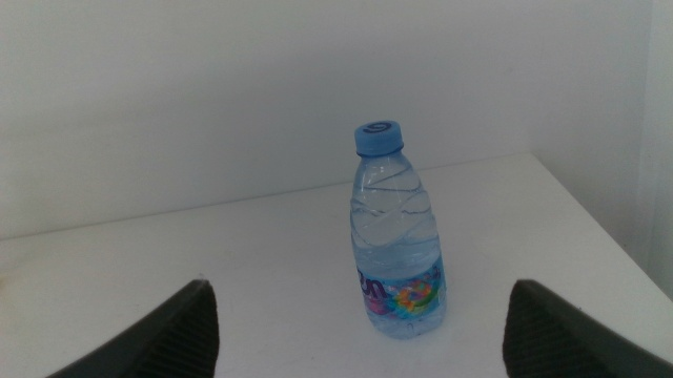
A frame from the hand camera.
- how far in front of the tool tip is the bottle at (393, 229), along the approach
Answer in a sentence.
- The along-axis distance from the fingertips to the bottle at (393, 229) works out to 201mm.
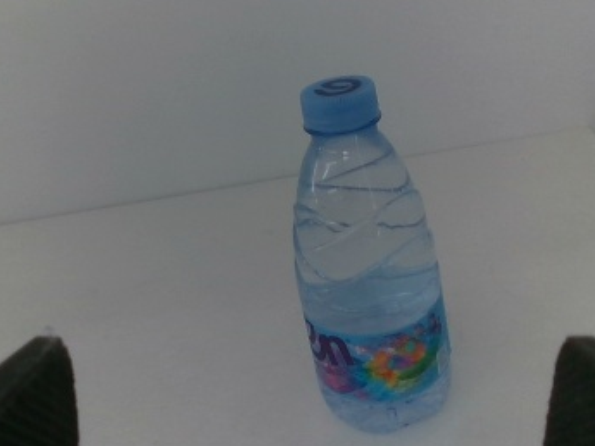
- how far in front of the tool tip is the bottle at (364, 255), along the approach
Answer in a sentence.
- The along-axis distance from the fingertips to the bottle at (364, 255) works out to 201mm.
